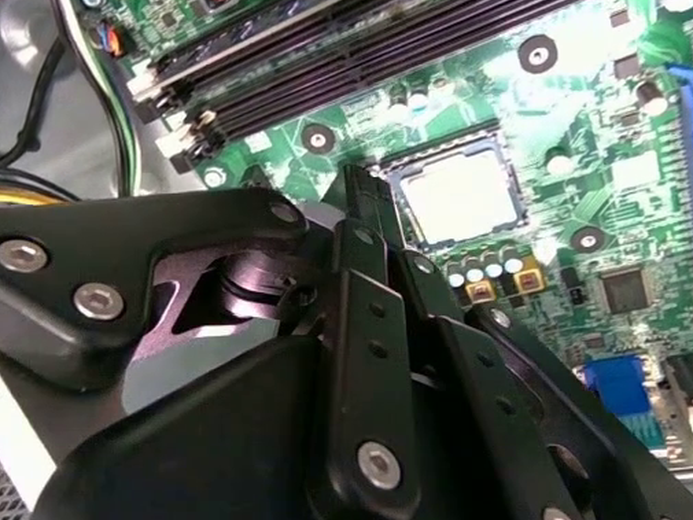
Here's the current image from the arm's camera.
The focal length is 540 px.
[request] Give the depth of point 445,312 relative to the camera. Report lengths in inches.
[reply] Approximately 4.5 inches.
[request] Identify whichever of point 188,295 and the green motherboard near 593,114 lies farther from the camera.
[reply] The green motherboard near 593,114 is the more distant one.
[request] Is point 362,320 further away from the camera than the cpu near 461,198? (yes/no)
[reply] No.
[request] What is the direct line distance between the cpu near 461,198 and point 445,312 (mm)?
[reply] About 86 millimeters, straight-line.
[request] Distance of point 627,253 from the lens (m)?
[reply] Somewhere near 0.208 meters.
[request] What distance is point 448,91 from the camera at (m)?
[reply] The camera is 0.174 meters from point 448,91.
